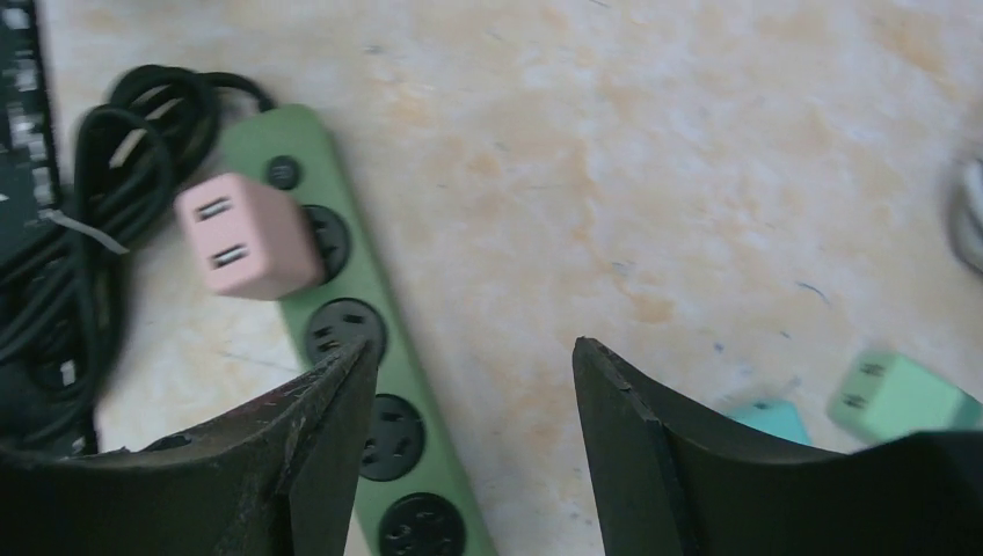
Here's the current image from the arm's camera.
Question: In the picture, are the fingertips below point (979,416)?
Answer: No.

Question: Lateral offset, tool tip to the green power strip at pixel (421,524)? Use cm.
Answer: Something like 2.6 centimetres left.

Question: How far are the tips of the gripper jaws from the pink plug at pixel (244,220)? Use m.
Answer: 0.094 metres from the fingertips.

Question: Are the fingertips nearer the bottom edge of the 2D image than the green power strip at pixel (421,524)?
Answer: No.

